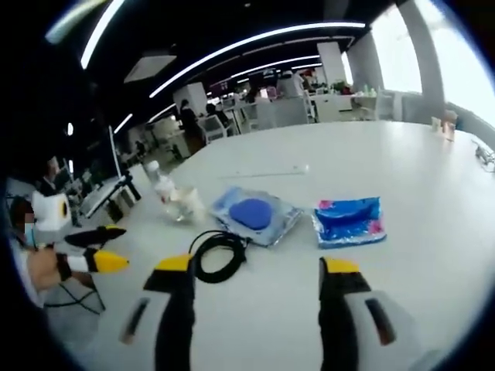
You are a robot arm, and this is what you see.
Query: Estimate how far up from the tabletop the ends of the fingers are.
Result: 0.119 metres
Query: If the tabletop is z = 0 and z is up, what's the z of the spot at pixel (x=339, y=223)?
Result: 0.015 metres
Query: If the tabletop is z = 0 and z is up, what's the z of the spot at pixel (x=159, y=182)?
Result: 0.125 metres
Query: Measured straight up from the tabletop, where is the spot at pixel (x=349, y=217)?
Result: 0.023 metres
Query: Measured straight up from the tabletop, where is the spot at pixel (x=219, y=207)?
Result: 0.015 metres
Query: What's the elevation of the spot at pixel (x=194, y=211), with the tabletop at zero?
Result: 0.036 metres
